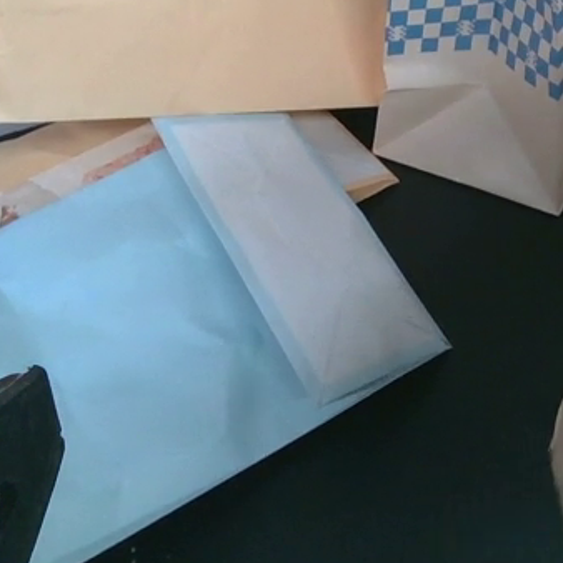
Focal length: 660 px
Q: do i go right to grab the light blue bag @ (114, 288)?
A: No.
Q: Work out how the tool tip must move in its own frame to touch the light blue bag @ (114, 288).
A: Left 146 millimetres, down 149 millimetres and forward 248 millimetres.
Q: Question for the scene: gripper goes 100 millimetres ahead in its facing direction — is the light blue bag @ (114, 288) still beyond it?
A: Yes.
